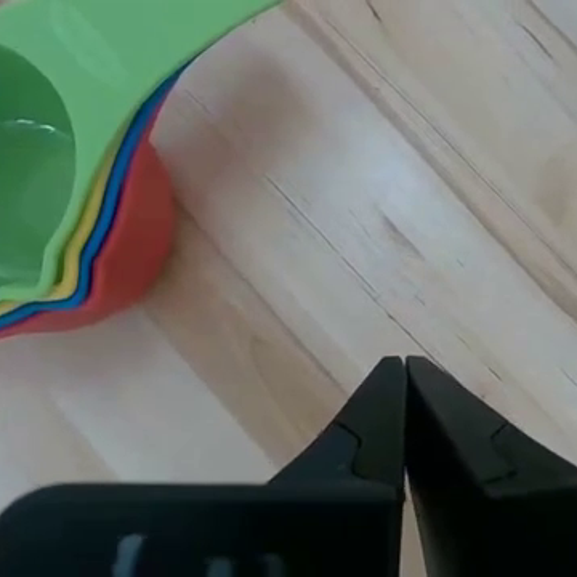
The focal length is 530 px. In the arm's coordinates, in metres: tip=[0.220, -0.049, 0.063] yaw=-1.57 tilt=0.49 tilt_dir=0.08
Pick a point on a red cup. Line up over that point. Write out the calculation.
Red cup: at (146, 249)
Where the gripper would land: (394, 373)
Error right in the picture ~ -0.081 m
Error up in the picture ~ 0.040 m
Picture right, in the arm's axes = (cos(yaw), sin(yaw)) = (cos(-1.57), sin(-1.57)) = (0.001, -1.000)
Picture up, in the arm's axes = (-sin(yaw), cos(yaw)) = (1.000, 0.001)
Move = error right * picture right + error up * picture up = -0.081 * (0.001, -1.000) + 0.040 * (1.000, 0.001) = (0.040, 0.081) m
Target = tip + move = (0.220, -0.049) + (0.040, 0.081) = (0.260, 0.032) m
Distance to move = sqrt(0.040**2 + 0.081**2) = 0.090 m
Lined up to begin with (within 0.02 m)? 0.090 >= 0.02, so no
